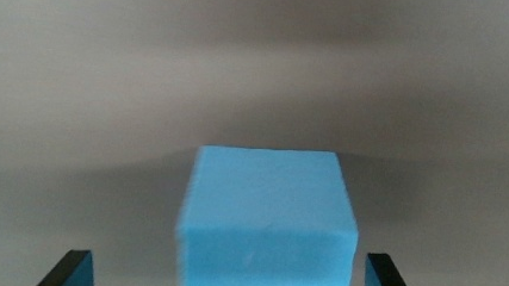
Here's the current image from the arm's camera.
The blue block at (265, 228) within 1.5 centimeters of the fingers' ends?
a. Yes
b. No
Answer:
b
